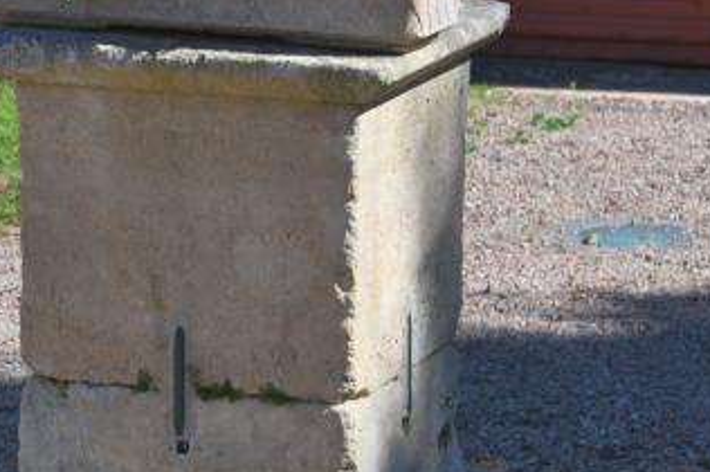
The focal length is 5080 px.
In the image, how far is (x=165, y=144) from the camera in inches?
324

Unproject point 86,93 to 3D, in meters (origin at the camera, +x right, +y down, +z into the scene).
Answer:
(-0.44, -0.23, 8.28)

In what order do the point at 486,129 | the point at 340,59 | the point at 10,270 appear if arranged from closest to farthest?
1. the point at 340,59
2. the point at 10,270
3. the point at 486,129

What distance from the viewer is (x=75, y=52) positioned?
8.12 metres

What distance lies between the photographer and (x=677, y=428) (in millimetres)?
10767

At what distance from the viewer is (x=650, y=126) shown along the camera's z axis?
16081 mm

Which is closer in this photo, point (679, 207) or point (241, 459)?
point (241, 459)

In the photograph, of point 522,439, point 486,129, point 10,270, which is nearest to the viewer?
point 522,439

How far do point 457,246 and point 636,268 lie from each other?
173 inches

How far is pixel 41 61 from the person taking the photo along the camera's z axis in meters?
8.18

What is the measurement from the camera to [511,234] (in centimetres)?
1390

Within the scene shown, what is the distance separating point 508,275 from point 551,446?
2649mm

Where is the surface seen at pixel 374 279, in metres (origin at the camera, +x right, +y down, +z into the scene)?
(0.03, 0.07, 8.23)

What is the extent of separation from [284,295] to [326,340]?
0.10m

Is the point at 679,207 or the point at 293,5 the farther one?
the point at 679,207

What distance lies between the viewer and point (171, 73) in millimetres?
8039

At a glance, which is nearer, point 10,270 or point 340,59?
point 340,59

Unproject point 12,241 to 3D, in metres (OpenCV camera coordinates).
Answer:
(-0.92, 0.02, 13.64)

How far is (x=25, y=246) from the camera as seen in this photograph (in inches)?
336

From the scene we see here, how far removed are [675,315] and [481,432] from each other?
1.81 metres

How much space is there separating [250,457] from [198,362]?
0.58 ft

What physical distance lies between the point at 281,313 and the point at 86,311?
395 millimetres

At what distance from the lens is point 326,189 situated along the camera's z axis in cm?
806
